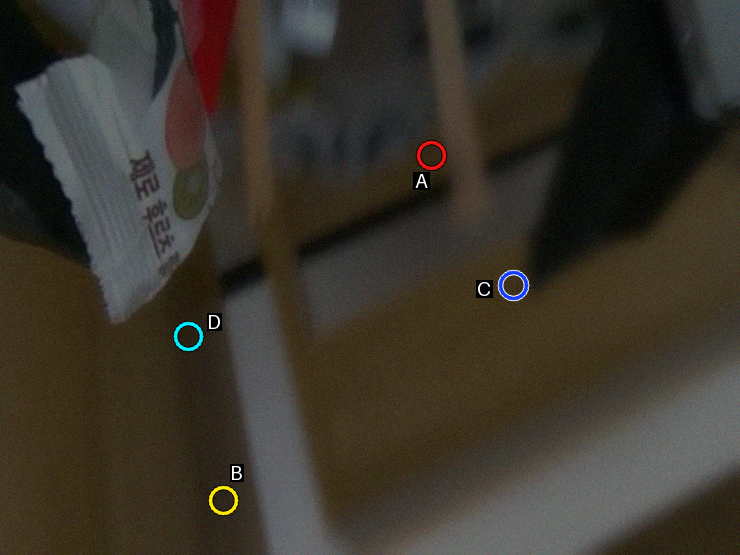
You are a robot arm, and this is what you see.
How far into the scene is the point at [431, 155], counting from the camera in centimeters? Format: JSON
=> {"answer_cm": 76}
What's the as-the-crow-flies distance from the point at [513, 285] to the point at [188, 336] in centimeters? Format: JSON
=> {"answer_cm": 26}
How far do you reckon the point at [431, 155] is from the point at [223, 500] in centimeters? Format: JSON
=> {"answer_cm": 52}
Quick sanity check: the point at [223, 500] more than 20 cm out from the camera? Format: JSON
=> {"answer": true}
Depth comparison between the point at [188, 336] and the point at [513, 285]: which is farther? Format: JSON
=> {"answer": "point at [188, 336]"}
